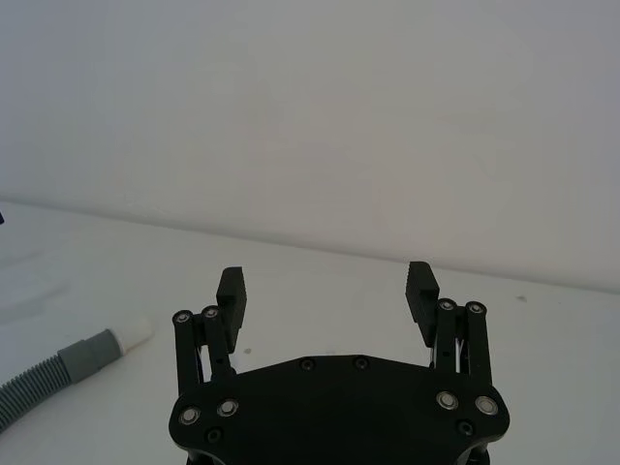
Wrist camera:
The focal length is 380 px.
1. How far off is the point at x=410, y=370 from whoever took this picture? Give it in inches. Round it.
5
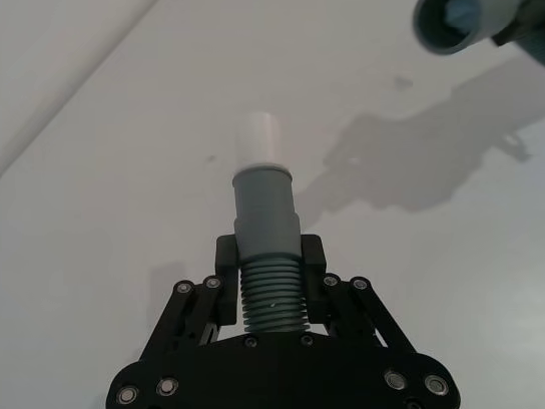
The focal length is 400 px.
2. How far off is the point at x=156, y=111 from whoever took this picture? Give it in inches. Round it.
15
